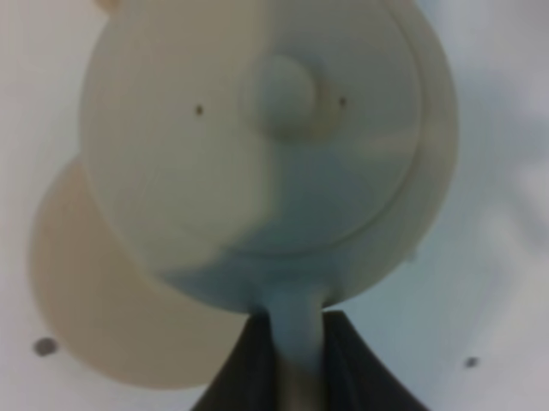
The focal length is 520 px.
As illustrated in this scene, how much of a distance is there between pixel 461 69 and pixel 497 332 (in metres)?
0.137

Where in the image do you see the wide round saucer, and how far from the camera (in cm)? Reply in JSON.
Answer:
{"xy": [104, 318], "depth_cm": 20.5}

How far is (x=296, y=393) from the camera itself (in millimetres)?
101

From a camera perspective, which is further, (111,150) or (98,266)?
(98,266)

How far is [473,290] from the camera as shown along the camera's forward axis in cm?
26.7

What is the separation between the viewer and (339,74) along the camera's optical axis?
137 mm

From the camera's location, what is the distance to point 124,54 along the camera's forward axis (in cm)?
13.3

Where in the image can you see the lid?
(343, 180)

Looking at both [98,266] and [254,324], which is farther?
[98,266]

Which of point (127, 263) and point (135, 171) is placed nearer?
point (135, 171)

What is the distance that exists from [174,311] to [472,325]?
154 mm

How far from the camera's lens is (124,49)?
133 millimetres

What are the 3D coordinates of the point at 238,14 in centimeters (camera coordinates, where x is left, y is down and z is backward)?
(1.0, -4.8, -13.3)

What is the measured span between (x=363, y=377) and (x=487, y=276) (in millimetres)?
203

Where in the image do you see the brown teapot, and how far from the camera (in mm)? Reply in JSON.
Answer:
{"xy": [258, 163], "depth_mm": 132}

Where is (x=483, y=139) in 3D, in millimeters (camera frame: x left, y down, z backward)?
(-100, -32, -255)

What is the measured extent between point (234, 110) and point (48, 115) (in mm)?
91

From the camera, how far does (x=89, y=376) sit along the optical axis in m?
0.211

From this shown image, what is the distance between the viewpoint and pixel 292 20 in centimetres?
13.5

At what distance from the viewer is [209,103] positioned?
0.433 feet
